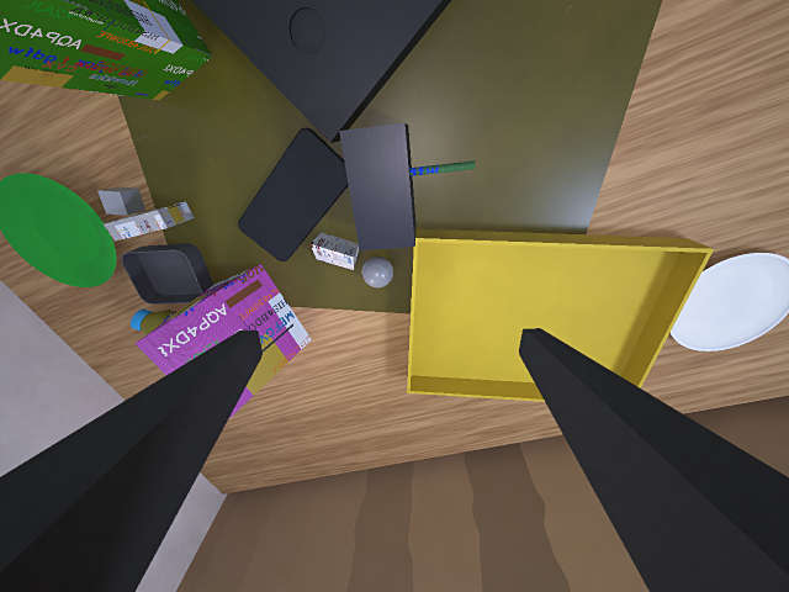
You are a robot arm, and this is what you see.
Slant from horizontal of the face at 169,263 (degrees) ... 0
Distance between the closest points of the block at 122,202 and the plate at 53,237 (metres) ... 0.022
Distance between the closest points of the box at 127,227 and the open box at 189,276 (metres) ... 0.021
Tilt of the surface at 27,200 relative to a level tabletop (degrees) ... 27
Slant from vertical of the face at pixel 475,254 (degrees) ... 90
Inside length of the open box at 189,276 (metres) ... 0.091
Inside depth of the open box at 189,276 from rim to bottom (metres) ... 0.024
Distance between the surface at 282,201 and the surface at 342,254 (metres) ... 0.099
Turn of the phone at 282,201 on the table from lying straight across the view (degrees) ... 47
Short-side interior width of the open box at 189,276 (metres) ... 0.073
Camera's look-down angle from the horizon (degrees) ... 62
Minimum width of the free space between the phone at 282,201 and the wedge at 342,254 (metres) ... 0.010
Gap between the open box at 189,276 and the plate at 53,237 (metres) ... 0.014
